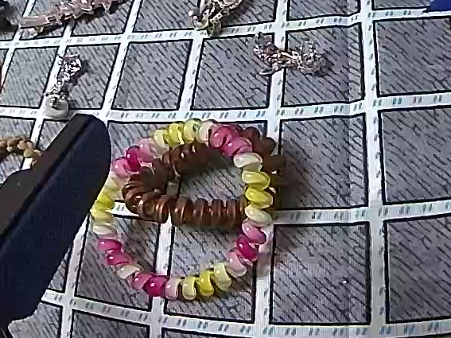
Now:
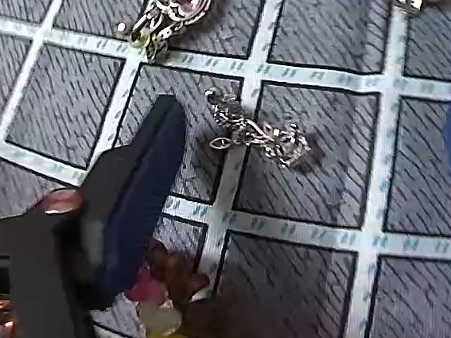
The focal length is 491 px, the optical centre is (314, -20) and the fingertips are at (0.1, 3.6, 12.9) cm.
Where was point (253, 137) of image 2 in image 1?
[286, 63]
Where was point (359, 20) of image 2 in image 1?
out of view
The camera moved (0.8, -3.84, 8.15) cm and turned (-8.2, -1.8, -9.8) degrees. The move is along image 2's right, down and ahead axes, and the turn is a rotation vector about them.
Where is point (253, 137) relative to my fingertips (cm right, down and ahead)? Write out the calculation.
Match in image 1: (286, 63)
Lens distortion: small
With the camera's turn undone = (286, 63) rotated by (8.2, 1.8, 9.8) degrees = (294, -12)
Parallax in y = -12 - 137 = -149 px
Pixels from centre = -12 - (-20) = 8 px
Depth = (focal length · move down - pixels from centre · move ahead) / parallax = (491 · (-3.84) - 8 · 8.15) / (-149) = (-1885.44 - 65.2) / (-149) = -1950.64 / (-149) = 13.1 cm
Right of the camera ≈ -1.7 cm
Down from the camera ≈ 4.4 cm
From the fingertips = (right, down, depth) - fingertips = (-1.7, 4.4, 13.1) - (0.1, 3.6, 12.9) = (-1.8, 0.8, 0.2) cm
Between the fingers? yes
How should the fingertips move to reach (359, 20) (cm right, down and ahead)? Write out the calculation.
Match in image 1: out of view, so can't triangulate
Depth by eye ≈ 14.4 cm
Right of the camera = (x - centre x) · depth / focal length = (359 - 314) · 14.4 / 491 = 1.3 cm
Down from the camera = (y - centre y) · depth / focal length = (20 - (-20)) · 14.4 / 491 = 1.2 cm
From the fingertips = (right, down, depth) - fingertips = (1.3, 1.2, 14.4) - (0.1, 3.6, 12.9) = (1.2, -2.4, 1.5) cm
Between the fingers? no
